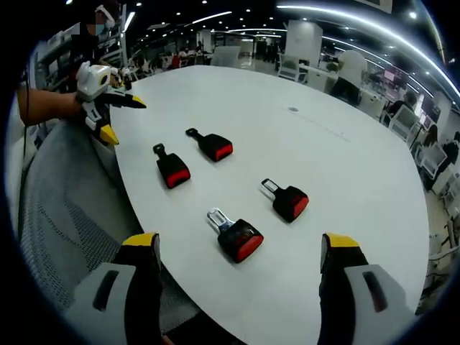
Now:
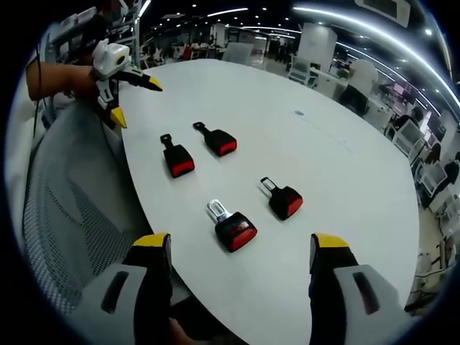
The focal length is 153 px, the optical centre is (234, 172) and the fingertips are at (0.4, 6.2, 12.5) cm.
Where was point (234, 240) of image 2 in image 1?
[239, 249]
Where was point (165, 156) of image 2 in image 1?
[159, 166]
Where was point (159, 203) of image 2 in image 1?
[156, 216]
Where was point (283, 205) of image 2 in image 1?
[288, 206]
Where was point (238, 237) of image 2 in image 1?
[243, 246]
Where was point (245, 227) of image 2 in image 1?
[250, 235]
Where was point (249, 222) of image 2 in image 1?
[253, 229]
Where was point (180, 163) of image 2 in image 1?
[174, 172]
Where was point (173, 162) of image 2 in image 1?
[168, 172]
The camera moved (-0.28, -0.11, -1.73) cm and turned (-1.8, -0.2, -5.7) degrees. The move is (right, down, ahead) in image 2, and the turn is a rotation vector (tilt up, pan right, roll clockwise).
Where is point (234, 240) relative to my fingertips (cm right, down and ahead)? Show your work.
Match in image 1: (239, 249)
Lens distortion: small
Without the rotation = (239, 249) rotated by (1.8, 0.2, 5.7) degrees = (232, 243)
Disparity in y = 243 - 240 = 3 px, too small to triangulate
Estimated depth ≈ 20.5 cm
Right of the camera ≈ -0.1 cm
Down from the camera ≈ 9.6 cm
From the fingertips = (right, down, depth) - fingertips = (-0.1, 9.6, 20.5) - (0.4, 6.2, 12.5) = (-0.5, 3.4, 8.0) cm
Between the fingers? no
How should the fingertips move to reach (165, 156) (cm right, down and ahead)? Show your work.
Match in image 1: (159, 166)
Lens distortion: small
Without the rotation = (159, 166) rotated by (1.8, 0.2, 5.7) degrees = (161, 154)
Disparity in x = 161 - 165 = -4 px, too small to triangulate
Estimated depth ≈ 30.1 cm
Right of the camera ≈ -14.8 cm
Down from the camera ≈ -3.6 cm
From the fingertips = (right, down, depth) - fingertips = (-14.8, -3.6, 30.1) - (0.4, 6.2, 12.5) = (-15.2, -9.8, 17.6) cm
Between the fingers? no
